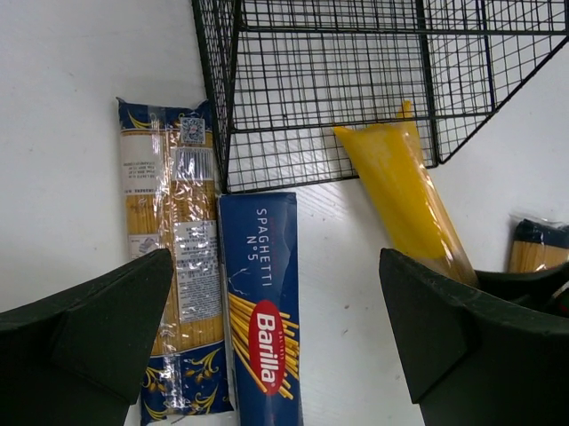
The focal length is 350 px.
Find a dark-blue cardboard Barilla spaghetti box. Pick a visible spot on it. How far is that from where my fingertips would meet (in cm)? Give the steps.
Where the fingertips would meet: at (273, 255), depth: about 14.9 cm
Dark-blue cardboard Barilla spaghetti box: at (260, 240), depth: about 30.7 cm
Forward = object depth - fingertip depth = 30.7 - 14.9 = 15.8 cm
Right of the fingertips: about -1.8 cm
Down from the fingertips: about 0.3 cm
Total distance = sqrt(forward^2 + right^2 + down^2) = sqrt(15.8^2 + (-1.8)^2 + 0.3^2) = 15.9 cm
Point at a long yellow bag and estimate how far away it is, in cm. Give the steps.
Pixel: (384, 151)
Opposite edges: (382, 219), (436, 191)
Size in pixels = sqrt((436 - 382)^2 + (219 - 191)^2) = 61 px
Actual size: about 5.9 cm
Depth = focal length * actual size / size in pixels = 350 * 5.9 / 61 = 33.9 cm
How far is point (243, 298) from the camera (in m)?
0.30
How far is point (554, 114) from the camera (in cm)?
46.0
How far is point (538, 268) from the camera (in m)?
0.42
